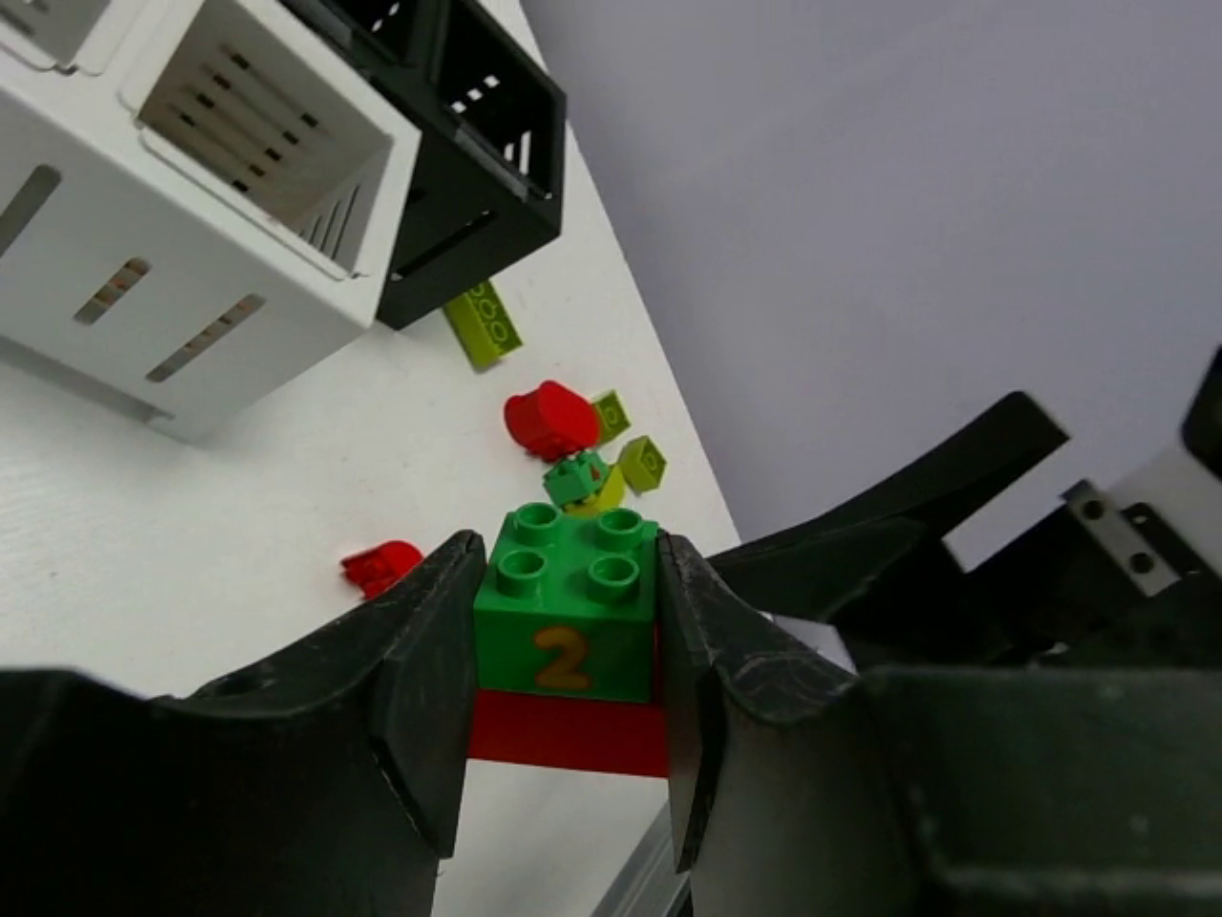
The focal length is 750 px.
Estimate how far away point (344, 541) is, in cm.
37.6
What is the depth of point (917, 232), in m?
0.637
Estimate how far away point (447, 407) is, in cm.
46.3
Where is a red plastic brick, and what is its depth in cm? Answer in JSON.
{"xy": [554, 421], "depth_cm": 49.3}
